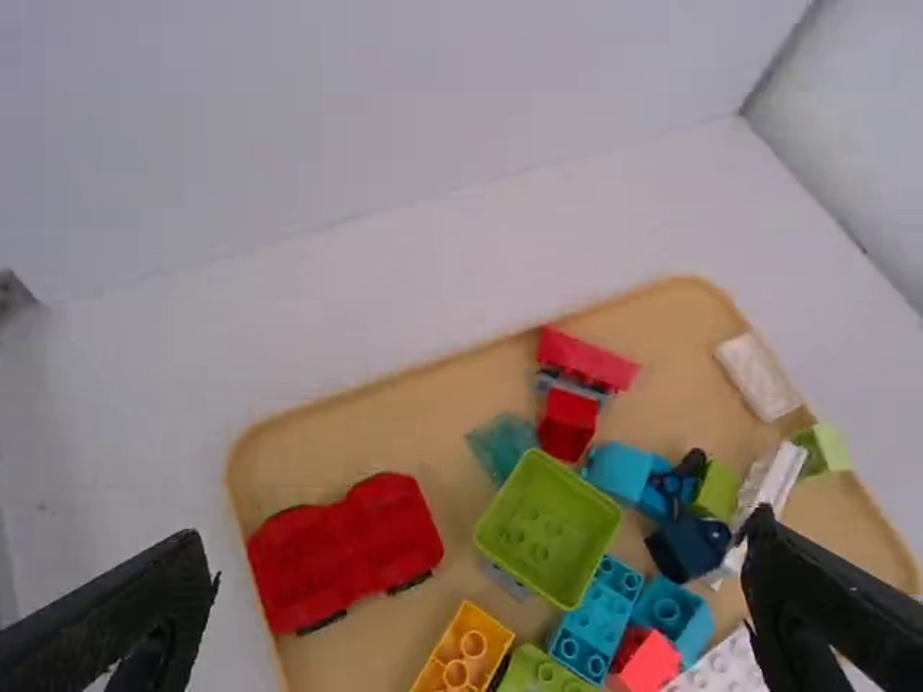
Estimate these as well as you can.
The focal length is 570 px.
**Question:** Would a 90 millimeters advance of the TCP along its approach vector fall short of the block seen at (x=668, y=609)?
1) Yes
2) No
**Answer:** 1

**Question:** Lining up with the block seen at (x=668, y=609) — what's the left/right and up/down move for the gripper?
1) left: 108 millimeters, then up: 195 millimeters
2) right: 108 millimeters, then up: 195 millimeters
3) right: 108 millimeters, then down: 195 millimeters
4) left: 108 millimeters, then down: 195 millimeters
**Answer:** 3

